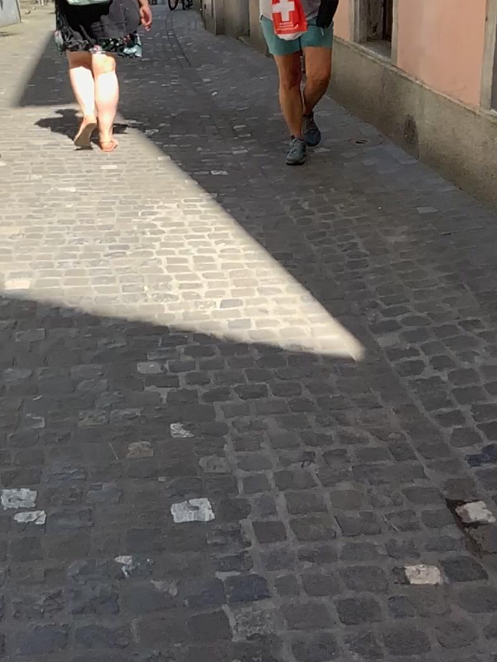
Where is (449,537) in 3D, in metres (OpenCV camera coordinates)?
(0.45, 0.46, 2.37)

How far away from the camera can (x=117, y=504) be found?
2.46 metres

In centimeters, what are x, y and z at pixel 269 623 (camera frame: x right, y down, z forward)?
(4, 58, 210)

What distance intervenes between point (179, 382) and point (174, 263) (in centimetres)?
106

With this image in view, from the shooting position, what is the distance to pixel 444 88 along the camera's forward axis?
4.65 m

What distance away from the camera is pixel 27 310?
3.56 m

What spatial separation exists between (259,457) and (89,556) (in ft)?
1.90

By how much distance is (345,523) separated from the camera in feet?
7.94

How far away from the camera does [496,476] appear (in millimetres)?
2582

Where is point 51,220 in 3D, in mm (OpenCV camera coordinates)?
(-887, -494, 4509)

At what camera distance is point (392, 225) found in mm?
4359

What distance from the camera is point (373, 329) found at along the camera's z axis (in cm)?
344

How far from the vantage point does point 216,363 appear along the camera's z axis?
3.20 meters

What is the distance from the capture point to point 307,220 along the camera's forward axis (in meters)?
4.50
